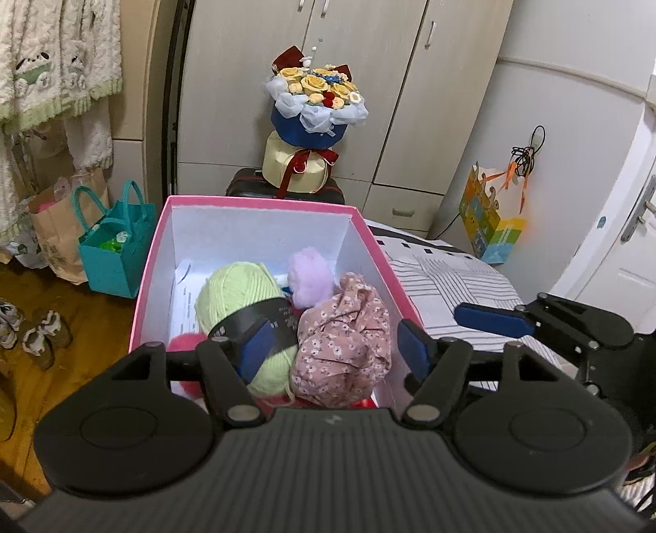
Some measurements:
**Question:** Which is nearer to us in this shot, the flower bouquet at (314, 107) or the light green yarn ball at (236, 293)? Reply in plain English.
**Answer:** The light green yarn ball is nearer the lens.

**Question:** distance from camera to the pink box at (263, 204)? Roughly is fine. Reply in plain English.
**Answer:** Roughly 31 cm.

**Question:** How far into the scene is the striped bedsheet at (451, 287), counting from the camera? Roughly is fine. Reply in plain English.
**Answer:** Its depth is about 46 cm.

